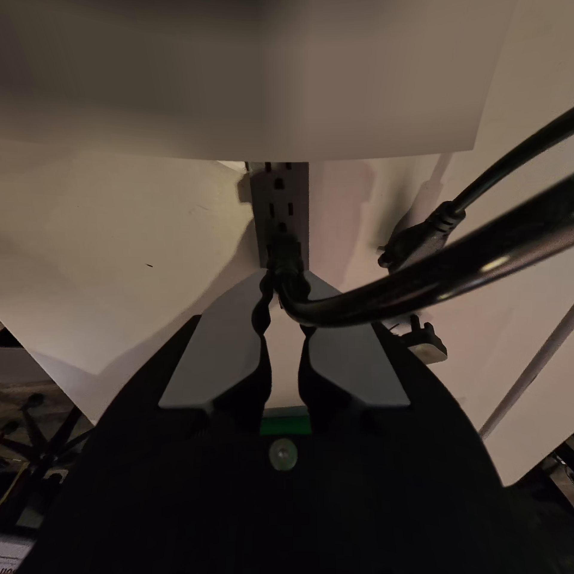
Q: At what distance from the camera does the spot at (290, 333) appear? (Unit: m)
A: 0.26 m from the camera.
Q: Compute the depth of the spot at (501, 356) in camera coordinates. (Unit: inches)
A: The camera is 12 in from the spot at (501, 356).
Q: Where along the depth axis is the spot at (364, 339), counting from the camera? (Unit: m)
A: About 0.08 m from the camera.
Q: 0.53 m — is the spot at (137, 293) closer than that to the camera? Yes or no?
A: yes
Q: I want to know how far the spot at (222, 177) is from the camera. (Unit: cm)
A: Maybe 17 cm.
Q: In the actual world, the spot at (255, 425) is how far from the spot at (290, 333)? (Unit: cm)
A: Somewhere around 15 cm.
